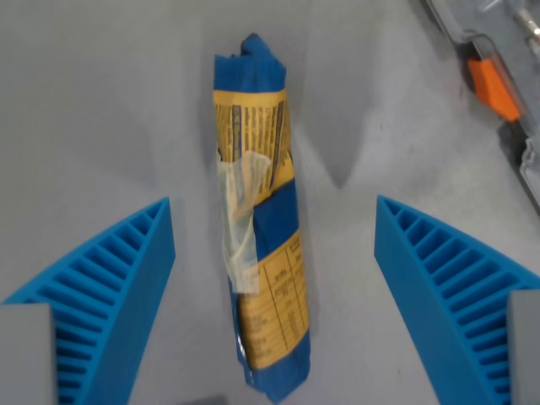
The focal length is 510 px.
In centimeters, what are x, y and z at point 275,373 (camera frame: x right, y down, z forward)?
(0.1, 7.2, 22.2)

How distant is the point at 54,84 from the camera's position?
0.685 feet

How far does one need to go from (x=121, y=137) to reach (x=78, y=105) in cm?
2.1

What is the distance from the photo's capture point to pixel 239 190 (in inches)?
7.46

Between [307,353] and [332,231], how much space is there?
0.058m

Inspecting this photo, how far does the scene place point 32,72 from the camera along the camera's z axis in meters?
0.207

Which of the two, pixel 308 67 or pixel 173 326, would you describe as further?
pixel 173 326

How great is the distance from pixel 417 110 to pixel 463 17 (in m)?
0.041

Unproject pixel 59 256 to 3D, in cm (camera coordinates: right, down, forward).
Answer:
(-9.9, 2.2, 23.9)

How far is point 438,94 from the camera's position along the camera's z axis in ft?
0.690

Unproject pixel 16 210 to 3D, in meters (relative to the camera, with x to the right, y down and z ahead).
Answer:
(-0.115, 0.001, 0.230)

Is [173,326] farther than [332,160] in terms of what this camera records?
Yes

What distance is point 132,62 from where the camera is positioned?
0.674ft

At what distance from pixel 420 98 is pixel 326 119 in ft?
0.128

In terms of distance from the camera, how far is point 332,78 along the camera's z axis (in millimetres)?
208

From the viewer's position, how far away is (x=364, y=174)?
224 mm

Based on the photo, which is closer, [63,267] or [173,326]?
[63,267]

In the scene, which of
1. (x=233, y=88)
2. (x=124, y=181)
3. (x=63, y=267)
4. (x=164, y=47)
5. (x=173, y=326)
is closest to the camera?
(x=63, y=267)

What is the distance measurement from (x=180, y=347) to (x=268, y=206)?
0.101 meters

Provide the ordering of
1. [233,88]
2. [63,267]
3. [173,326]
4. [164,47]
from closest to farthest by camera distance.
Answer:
[63,267] → [233,88] → [164,47] → [173,326]

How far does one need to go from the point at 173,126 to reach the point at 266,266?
0.232ft

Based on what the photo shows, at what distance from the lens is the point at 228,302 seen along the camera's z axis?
0.249m

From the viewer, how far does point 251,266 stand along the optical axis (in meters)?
0.201
